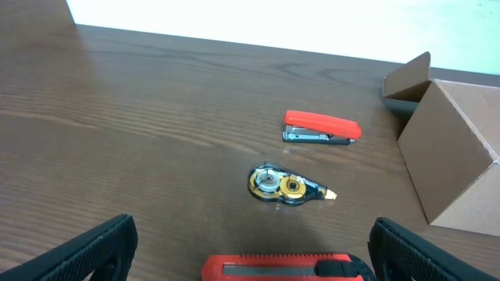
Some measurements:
Up or down in the image: which way must the red utility knife at 285,268 move to reach the correction tape dispenser at 285,185?

up

the move from the red stapler at 322,128 to the correction tape dispenser at 285,185 in camera left/right, up/down, forward/back? In centimeters, please. No need to be exact.

6cm left, 6cm down and 6cm back

Does the red utility knife at 285,268 lie farther from the camera than the red stapler at 322,128, or closer to it?

closer

Would moving the gripper to the right take it away from the red utility knife at 285,268? (Y/N)

N

